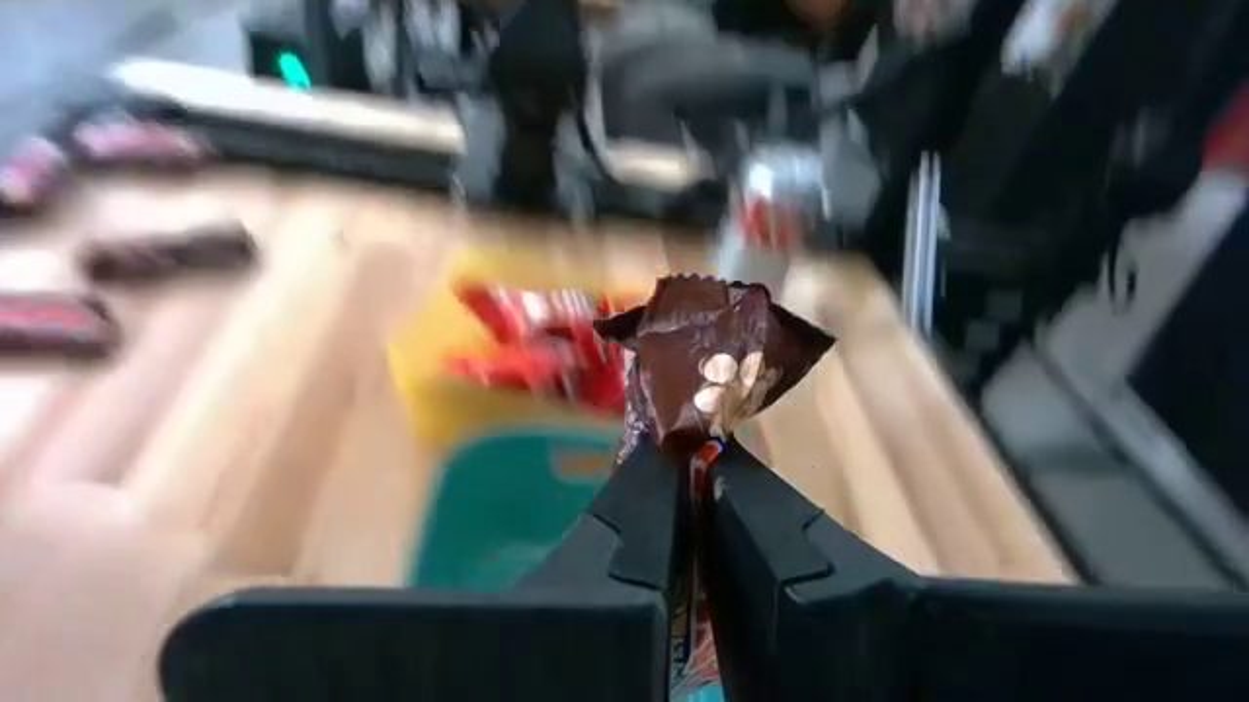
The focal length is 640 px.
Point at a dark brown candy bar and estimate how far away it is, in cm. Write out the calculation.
Position in the image: (717, 342)
Edge pixels: (627, 402), (773, 305)
Size in the image = sqrt((773 - 627)**2 + (402 - 305)**2) = 175 px
True size ~ 2.8 cm
Distance from the camera = focal length * true size / size in the image = 640 * 2.8 / 175 = 10.2 cm
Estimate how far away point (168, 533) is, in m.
0.30
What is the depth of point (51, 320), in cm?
35.4
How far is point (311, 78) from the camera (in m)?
1.75
